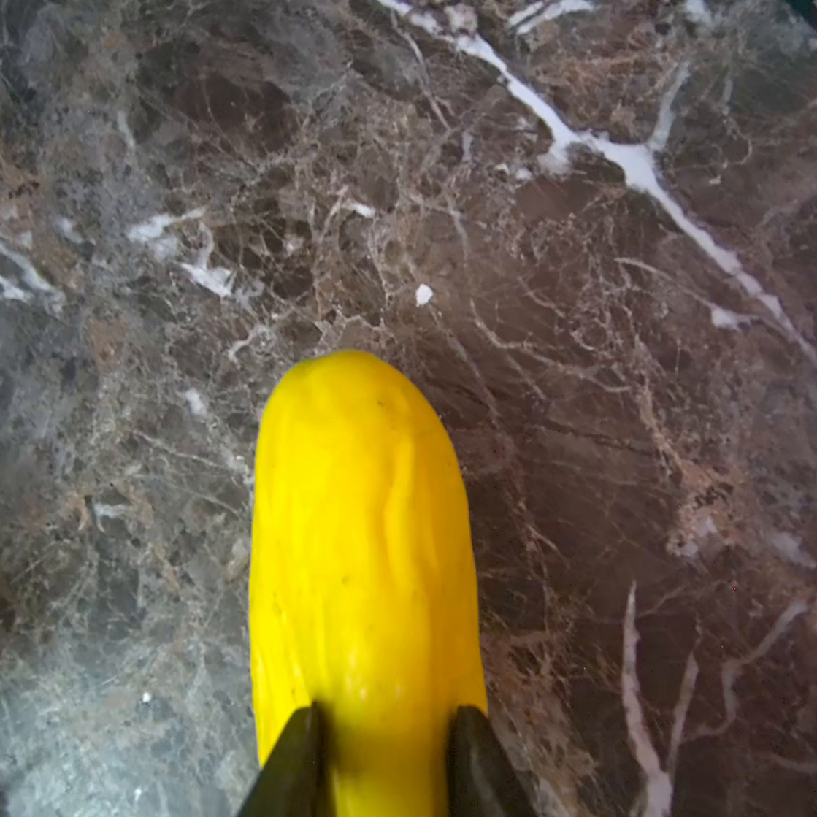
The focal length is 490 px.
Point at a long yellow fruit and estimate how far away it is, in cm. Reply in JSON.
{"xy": [366, 615], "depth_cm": 8.8}
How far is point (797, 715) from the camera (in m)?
0.132
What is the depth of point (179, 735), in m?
0.138
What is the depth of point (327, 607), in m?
0.090
